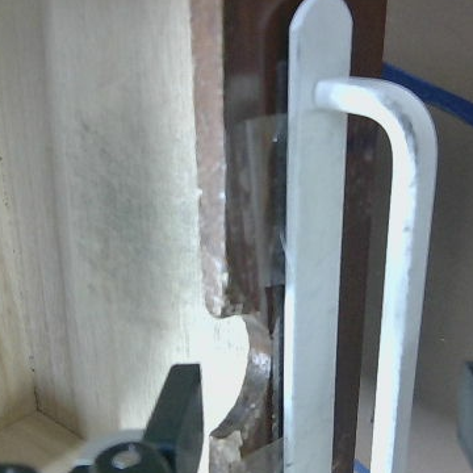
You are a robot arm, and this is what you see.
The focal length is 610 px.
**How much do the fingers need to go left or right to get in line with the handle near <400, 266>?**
0.7 inches right

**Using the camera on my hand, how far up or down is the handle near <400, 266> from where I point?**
1.2 inches up

